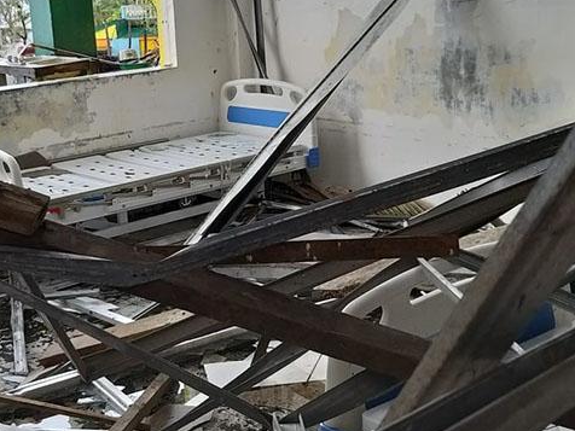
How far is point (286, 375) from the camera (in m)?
2.844
